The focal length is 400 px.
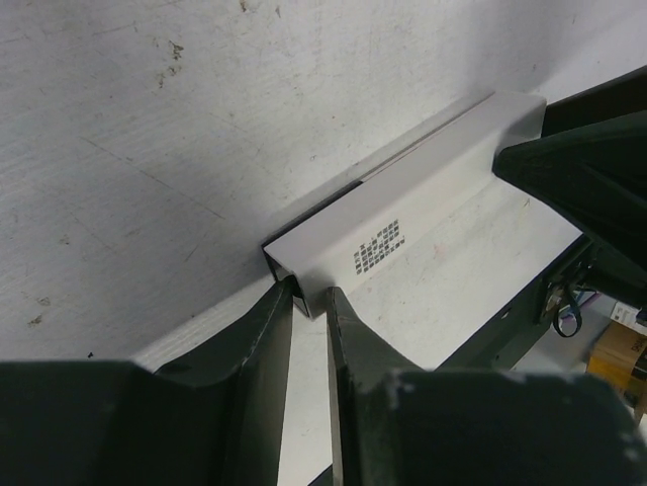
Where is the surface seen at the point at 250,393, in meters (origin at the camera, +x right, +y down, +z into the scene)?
(-0.012, 0.025, 0.069)

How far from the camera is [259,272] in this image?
0.157 metres

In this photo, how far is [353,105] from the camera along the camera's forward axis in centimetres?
15.0

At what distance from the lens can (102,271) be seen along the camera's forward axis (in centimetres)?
11.8

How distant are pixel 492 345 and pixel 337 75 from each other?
325 millimetres

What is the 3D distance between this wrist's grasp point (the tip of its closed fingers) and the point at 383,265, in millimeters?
35

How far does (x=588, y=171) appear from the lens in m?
0.153

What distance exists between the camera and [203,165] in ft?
0.406

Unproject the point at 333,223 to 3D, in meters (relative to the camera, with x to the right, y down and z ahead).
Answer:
(0.004, -0.009, 0.149)

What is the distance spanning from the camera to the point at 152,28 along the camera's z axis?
0.326 ft

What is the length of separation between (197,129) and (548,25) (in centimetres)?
19.7

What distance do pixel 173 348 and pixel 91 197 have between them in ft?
0.213

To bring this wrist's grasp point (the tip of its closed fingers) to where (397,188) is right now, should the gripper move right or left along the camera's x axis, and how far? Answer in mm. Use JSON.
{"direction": "right", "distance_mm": 35}

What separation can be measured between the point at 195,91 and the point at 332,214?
0.215 feet

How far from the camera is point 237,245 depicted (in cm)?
14.5

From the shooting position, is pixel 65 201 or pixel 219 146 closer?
pixel 65 201

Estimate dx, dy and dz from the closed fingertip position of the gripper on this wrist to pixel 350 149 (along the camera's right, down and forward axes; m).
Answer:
(0.016, -0.056, 0.009)

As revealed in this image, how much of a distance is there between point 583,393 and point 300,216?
131mm

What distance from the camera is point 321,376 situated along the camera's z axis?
217 millimetres

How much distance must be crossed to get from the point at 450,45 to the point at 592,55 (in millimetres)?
149

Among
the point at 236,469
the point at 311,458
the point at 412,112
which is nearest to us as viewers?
the point at 236,469

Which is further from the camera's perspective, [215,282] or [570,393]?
[215,282]

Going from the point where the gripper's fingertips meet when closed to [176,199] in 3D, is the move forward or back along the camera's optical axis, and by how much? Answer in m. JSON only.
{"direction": "back", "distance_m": 0.026}

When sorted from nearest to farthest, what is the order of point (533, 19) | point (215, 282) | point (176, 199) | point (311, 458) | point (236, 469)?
point (236, 469) < point (176, 199) < point (215, 282) < point (533, 19) < point (311, 458)

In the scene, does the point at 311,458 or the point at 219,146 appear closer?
the point at 219,146

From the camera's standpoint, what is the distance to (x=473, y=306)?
307 mm

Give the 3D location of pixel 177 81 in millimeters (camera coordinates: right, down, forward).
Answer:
(-40, -45, 108)
